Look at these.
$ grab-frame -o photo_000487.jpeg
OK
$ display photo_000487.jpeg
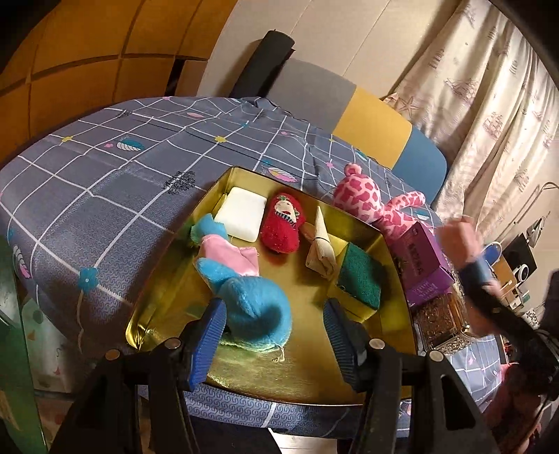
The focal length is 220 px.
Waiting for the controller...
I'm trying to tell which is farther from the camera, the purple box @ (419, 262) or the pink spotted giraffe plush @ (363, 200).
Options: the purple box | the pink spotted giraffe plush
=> the pink spotted giraffe plush
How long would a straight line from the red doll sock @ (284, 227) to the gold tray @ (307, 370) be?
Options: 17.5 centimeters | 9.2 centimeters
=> 17.5 centimeters
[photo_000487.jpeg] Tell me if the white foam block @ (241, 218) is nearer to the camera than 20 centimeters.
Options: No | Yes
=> No
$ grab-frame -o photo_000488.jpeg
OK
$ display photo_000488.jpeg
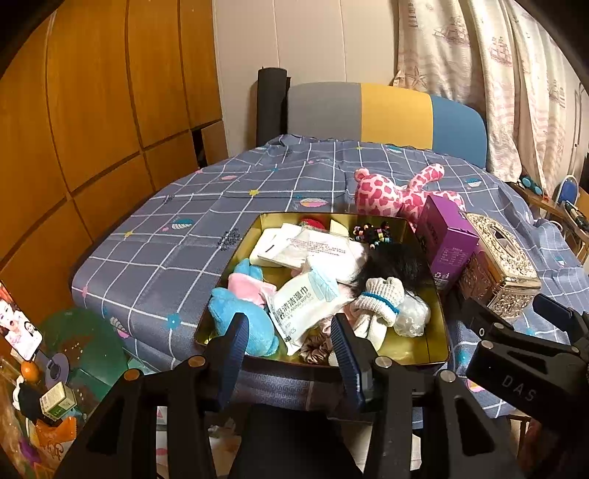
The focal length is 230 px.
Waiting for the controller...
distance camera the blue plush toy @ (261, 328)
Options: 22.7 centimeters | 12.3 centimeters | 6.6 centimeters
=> 22.7 centimeters
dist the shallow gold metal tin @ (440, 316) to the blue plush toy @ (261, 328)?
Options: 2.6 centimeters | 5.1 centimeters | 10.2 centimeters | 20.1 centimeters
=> 20.1 centimeters
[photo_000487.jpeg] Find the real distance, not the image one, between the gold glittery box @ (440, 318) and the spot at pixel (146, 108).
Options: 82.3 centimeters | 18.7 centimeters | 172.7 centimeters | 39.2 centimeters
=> 82.3 centimeters
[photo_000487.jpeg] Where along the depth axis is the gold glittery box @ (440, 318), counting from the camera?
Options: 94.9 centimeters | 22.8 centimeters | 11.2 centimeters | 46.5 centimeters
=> 22.8 centimeters
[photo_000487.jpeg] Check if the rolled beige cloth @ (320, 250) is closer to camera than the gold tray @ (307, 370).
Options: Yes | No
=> No
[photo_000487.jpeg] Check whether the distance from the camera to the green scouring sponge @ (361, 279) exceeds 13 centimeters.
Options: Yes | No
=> Yes
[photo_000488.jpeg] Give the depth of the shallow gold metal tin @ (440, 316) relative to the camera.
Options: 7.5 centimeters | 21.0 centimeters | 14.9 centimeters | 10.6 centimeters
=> 21.0 centimeters
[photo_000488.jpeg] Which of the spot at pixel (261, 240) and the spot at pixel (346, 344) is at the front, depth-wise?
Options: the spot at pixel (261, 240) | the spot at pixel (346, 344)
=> the spot at pixel (346, 344)
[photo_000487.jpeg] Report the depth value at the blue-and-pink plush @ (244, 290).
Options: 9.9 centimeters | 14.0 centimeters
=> 14.0 centimeters
